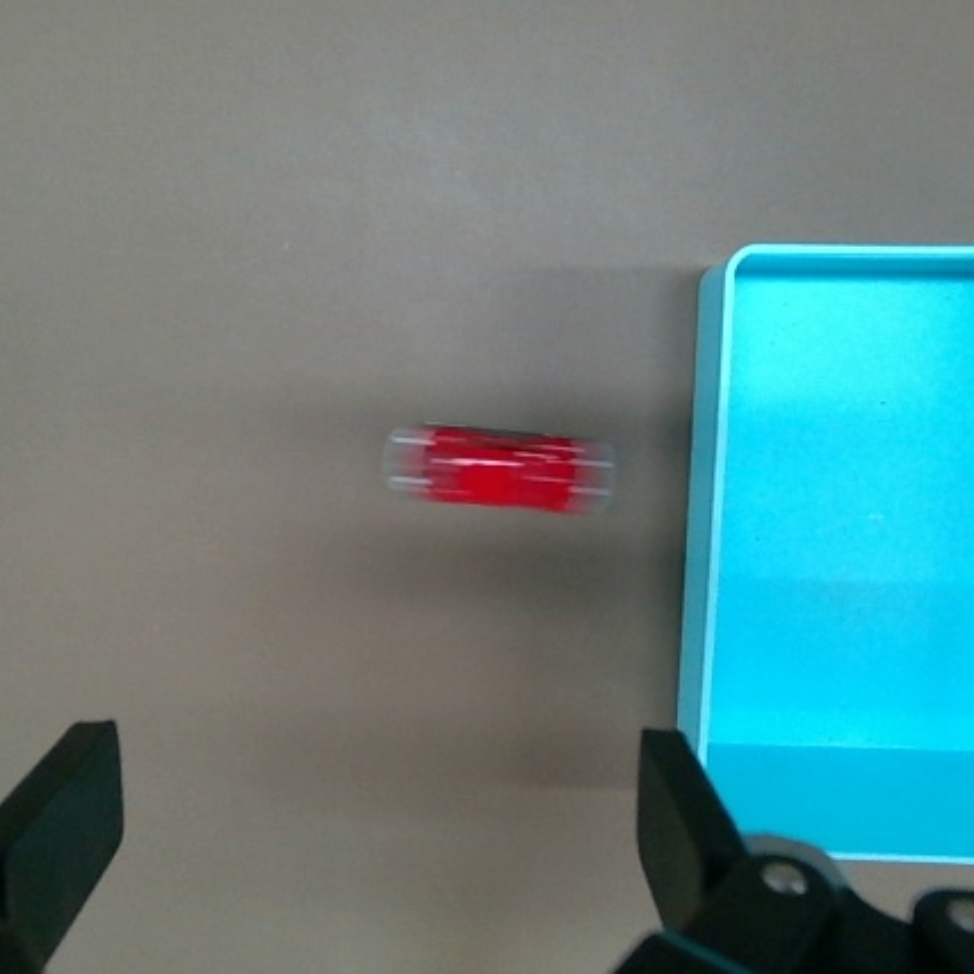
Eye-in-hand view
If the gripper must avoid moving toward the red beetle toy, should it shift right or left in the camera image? left
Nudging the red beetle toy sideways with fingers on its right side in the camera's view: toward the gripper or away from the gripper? toward the gripper
